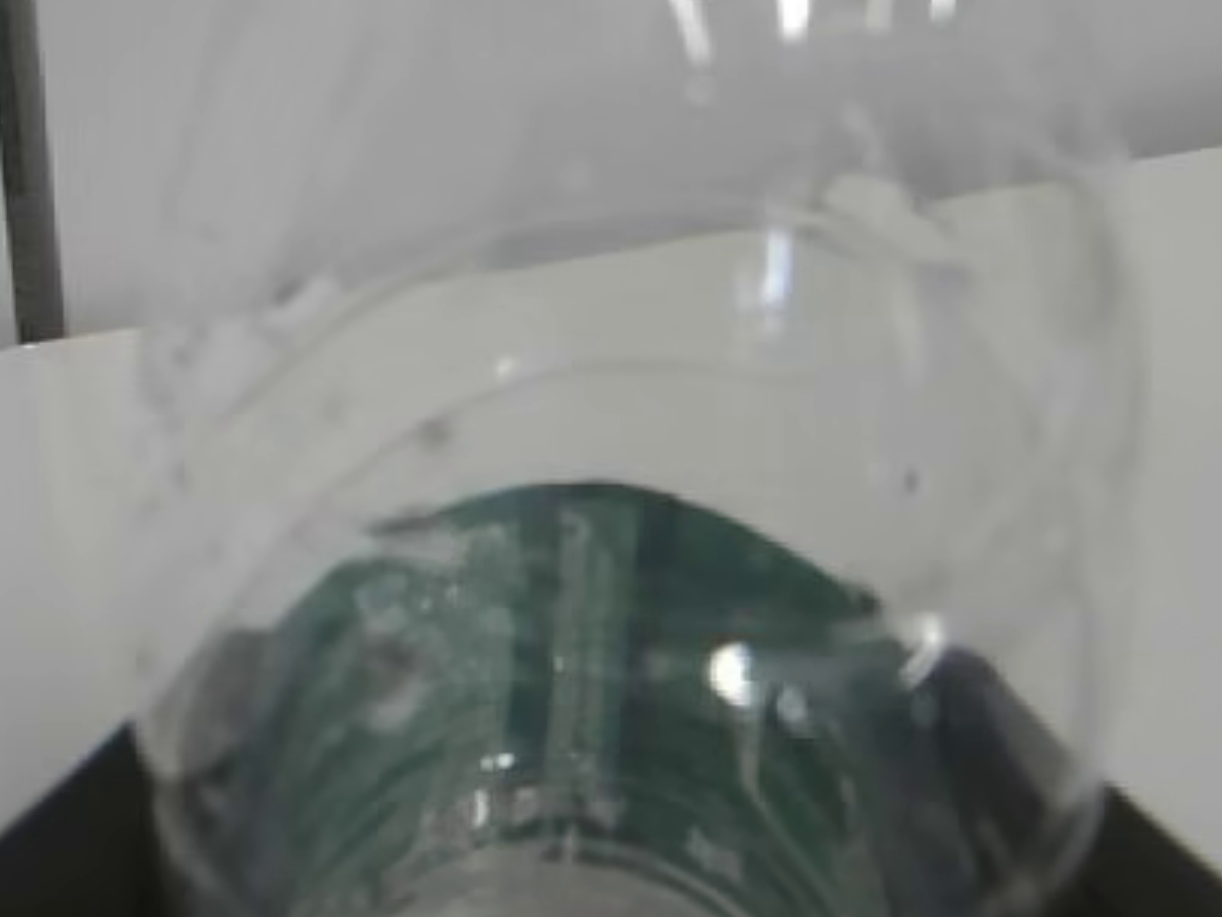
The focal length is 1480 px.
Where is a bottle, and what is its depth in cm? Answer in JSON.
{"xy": [636, 382], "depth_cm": 29.4}
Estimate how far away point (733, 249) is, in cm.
34.3
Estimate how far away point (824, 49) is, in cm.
35.2
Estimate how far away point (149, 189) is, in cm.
28.4
